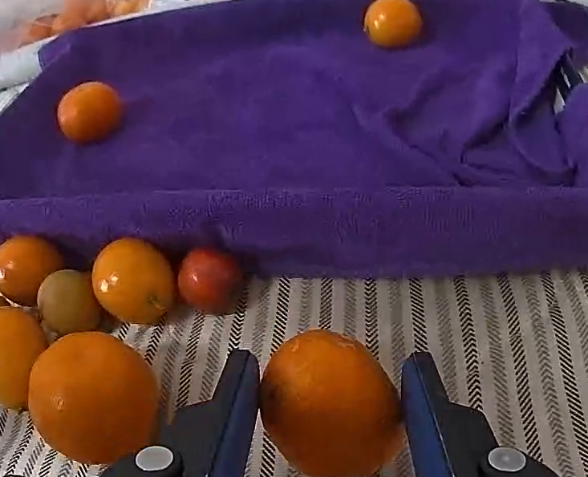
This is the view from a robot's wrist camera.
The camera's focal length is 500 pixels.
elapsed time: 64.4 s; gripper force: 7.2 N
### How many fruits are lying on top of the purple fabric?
There are two fruits on the purple fabric.

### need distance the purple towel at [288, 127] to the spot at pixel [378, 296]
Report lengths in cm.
From the purple towel at [288, 127] to the spot at pixel [378, 296] it is 10.9 cm.

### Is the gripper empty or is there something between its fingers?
There is an orange fruit between the gripper's fingers.

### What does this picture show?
A gripper with dark fingers is at an orange fruit on a striped cloth, with more round fruits to the left and two small orange ones on purple fabric behind.

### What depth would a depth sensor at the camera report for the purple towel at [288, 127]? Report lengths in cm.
The purple towel at [288, 127] sits 24.3 cm from the camera.

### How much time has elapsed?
The elapsed time is 64.4 s.

